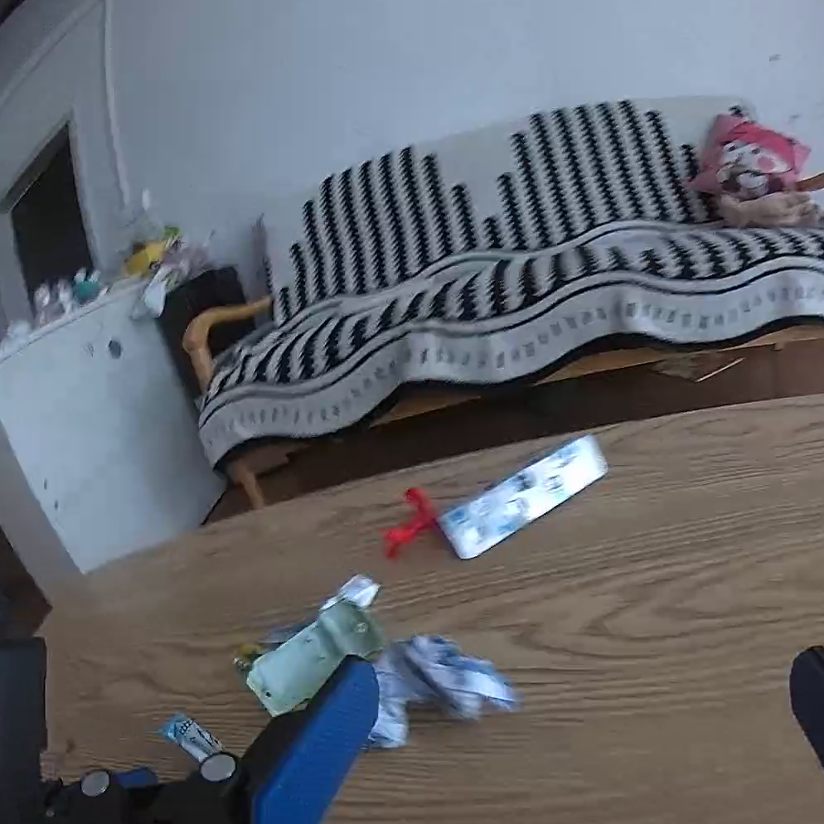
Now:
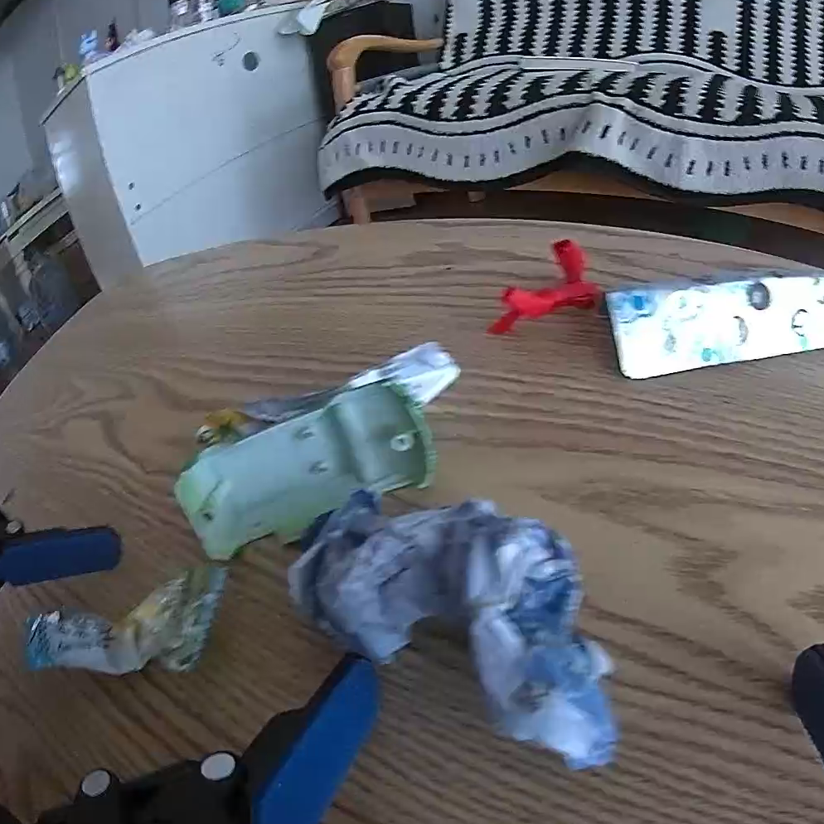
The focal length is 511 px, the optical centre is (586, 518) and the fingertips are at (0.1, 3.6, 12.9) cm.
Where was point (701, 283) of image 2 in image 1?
[488, 490]
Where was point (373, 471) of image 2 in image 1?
[349, 649]
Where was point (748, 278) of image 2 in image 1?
[517, 472]
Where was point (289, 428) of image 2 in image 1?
[297, 639]
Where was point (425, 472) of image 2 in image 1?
[378, 640]
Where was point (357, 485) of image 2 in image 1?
[342, 658]
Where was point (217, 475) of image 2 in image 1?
[261, 676]
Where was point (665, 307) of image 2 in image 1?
[472, 512]
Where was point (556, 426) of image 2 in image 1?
[436, 598]
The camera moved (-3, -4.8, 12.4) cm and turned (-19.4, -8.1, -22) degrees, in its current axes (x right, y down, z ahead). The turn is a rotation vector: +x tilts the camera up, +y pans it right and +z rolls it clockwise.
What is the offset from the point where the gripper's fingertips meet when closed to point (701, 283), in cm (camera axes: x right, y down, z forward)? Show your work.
Same point in image 1: (488, 490)
Lens distortion: too large to triangulate
Depth ≈ 17.3 cm
Right of the camera ≈ 4.3 cm
Down from the camera ≈ -8.8 cm
From the fingertips = (right, down, depth) − fingertips = (4.3, -8.8, 17.3) − (0.1, 3.6, 12.9) = (4.2, -12.4, 4.4) cm
Between the fingers? no
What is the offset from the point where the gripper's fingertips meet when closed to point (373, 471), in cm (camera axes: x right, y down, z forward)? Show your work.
Same point in image 1: (349, 649)
Lens distortion: too large to triangulate
Depth ≈ 14.4 cm
Right of the camera ≈ -6.4 cm
Down from the camera ≈ -1.4 cm
From the fingertips = (right, down, depth) − fingertips = (-6.4, -1.4, 14.4) − (0.1, 3.6, 12.9) = (-6.5, -5.0, 1.5) cm
Between the fingers? no
